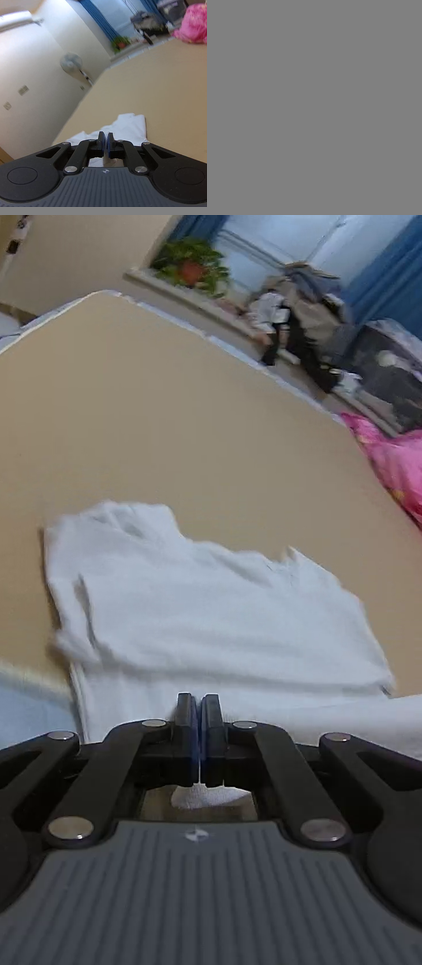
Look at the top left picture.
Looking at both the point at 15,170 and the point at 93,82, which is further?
the point at 93,82

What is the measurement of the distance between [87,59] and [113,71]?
1068mm

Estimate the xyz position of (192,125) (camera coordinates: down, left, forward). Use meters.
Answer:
(0.065, -0.268, 0.278)

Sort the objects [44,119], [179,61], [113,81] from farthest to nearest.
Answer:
1. [44,119]
2. [113,81]
3. [179,61]

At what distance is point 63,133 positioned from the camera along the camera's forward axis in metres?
0.820

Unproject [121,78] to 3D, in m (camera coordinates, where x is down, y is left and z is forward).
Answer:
(-0.211, -0.152, 0.975)

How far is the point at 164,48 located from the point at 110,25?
1739mm

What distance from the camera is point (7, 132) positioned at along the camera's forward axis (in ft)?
3.728

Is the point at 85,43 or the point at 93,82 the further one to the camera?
the point at 93,82

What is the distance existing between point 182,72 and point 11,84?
6.319ft

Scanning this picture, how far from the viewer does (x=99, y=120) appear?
64.8 cm

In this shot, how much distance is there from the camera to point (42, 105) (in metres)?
1.642

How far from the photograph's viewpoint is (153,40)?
1.627m

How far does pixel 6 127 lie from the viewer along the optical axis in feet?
3.738

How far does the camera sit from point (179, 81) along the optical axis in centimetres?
46.8

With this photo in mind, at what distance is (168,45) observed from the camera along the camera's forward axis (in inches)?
38.24

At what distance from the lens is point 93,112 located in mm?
778

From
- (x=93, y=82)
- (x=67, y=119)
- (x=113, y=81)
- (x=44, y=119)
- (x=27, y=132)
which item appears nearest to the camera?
(x=113, y=81)

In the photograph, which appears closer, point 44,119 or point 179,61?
point 179,61

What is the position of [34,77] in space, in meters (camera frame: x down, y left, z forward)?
(-0.426, 1.111, 1.628)

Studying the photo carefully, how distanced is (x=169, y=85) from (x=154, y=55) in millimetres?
606

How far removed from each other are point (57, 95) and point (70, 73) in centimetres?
55.2

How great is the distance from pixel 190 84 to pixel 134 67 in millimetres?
663
